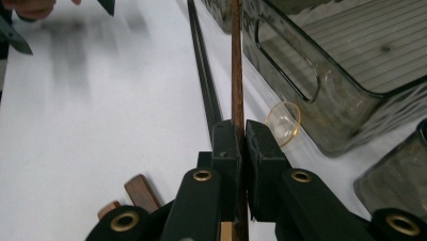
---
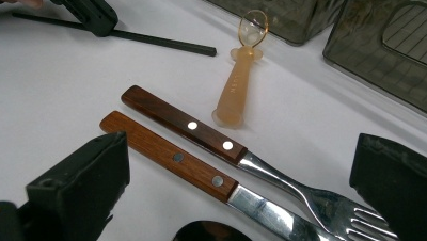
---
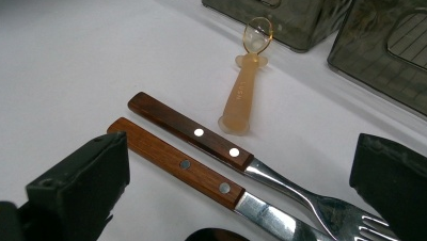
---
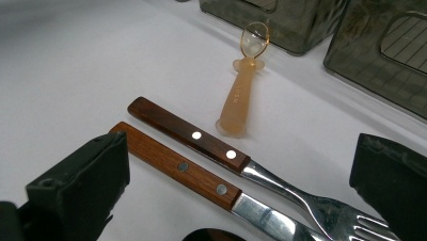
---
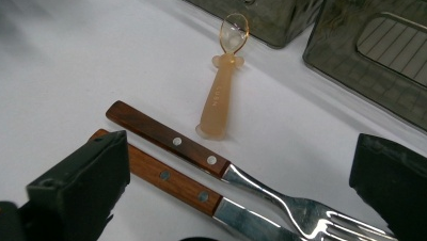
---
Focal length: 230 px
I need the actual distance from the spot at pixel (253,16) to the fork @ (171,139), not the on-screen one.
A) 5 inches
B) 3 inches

A

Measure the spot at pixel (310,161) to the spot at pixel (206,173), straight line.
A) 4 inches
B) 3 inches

B

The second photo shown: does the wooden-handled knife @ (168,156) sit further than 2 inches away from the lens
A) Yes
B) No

A

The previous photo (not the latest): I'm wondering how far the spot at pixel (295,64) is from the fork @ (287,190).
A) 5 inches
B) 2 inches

A

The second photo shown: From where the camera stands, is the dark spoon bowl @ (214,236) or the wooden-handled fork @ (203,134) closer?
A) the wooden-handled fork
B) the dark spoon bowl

B

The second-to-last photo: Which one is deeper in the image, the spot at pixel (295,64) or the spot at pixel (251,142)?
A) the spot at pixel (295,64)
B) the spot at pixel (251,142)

A

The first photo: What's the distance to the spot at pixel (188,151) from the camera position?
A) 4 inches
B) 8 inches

B

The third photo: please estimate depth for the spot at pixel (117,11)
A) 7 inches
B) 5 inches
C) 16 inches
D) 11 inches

D

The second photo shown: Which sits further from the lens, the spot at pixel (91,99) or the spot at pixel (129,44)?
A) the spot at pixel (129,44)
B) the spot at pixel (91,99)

A

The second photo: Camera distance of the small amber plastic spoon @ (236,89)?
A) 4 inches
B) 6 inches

B

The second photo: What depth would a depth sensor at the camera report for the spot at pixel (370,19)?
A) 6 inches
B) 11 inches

A

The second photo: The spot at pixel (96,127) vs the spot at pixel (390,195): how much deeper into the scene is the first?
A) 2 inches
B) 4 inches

B

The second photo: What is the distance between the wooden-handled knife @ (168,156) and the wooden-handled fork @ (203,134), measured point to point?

1 inch.

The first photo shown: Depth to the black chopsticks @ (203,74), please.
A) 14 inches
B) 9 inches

B

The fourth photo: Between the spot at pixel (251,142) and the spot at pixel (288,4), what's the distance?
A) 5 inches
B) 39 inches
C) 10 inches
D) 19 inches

A

